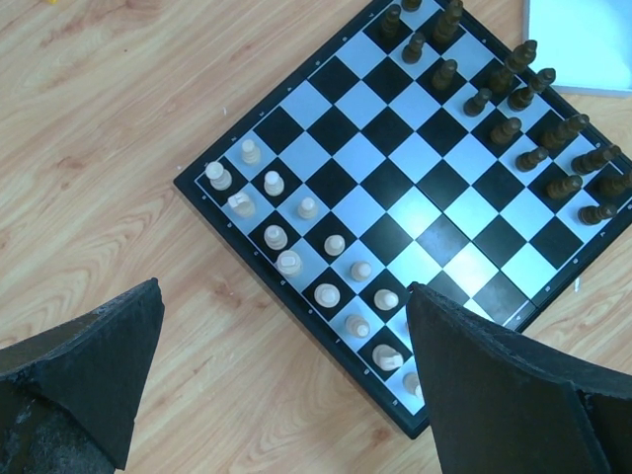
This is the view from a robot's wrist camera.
**Range to the surface at (63, 349)? Use millimeters. Return JSON.**
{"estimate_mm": 82}

**If I drew a straight line from the surface at (216, 399) to the surface at (464, 303), how long would it be? Use millimeters. Return JSON.**
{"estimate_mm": 213}

**Estimate the camera's range to the surface at (464, 303). Use millimeters. Return JSON.**
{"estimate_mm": 343}

**From where this photo was taken, how far away is the surface at (275, 99)? Use millimeters. Return JSON.**
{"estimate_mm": 361}

**From this vantage point, how far off is the surface at (421, 215)? Use millimeters. Return JSON.**
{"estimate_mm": 350}

**Guess how far the surface at (216, 399) is from the lens. Use millimeters. Return JSON.**
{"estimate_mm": 344}

**How far away does the surface at (154, 399) sit from the point where this was shot? Use millimeters. Return JSON.**
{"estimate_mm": 342}

